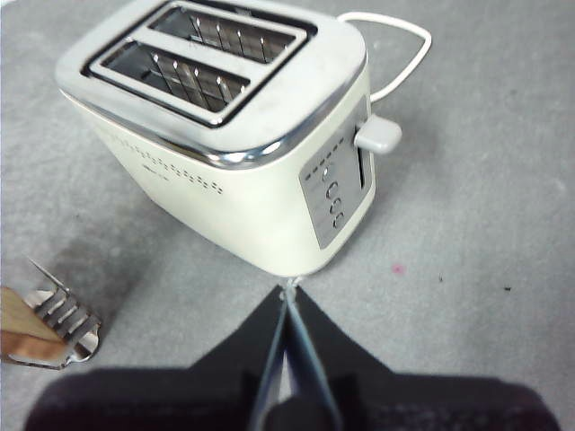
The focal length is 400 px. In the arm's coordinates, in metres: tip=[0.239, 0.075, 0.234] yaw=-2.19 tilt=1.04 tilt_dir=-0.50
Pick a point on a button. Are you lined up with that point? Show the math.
Button: pixel (332, 189)
Going straight down, the gripper lands at: (349, 426)
Gap right in the image ≈ 0.007 m, after correcting for the viewing angle (in raw pixels, the point is left of the landing spot)
Gap up in the image ≈ 0.141 m
Image right, in the arm's axes = (cos(yaw), sin(yaw)) = (cos(-2.19), sin(-2.19)) = (-0.580, -0.814)
Image up, in the arm's axes = (-sin(yaw), cos(yaw)) = (0.814, -0.580)
Move = gap right × image right + gap up × image up = 0.007 × (-0.580, -0.814) + 0.141 × (0.814, -0.580) = (0.111, -0.087) m
Goal = tip + move = (0.239, 0.075) + (0.111, -0.087) = (0.350, -0.012) m
Length of the move = √(0.111² + (-0.087)²) = 0.141 m
Lined up (within 0.02 m)? 0.141 ≥ 0.02, so no
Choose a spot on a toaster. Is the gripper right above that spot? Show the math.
Toaster: pixel (232, 108)
Going straight down, the gripper lands at: (349, 426)
Gap right in the image ≈ -0.049 m
Gap up in the image ≈ 0.153 m
Image right, in the arm's axes = (cos(yaw), sin(yaw)) = (cos(-2.19), sin(-2.19)) = (-0.580, -0.814)
Image up, in the arm's axes = (-sin(yaw), cos(yaw)) = (0.814, -0.580)
Move = gap right × image right + gap up × image up = -0.049 × (-0.580, -0.814) + 0.153 × (0.814, -0.580) = (0.153, -0.049) m
Goal = tip + move = (0.239, 0.075) + (0.153, -0.049) = (0.392, 0.026) m
Length of the move = √(0.153² + (-0.049)²) = 0.161 m
Lined up (within 0.02 m)? 0.161 ≥ 0.02, so no
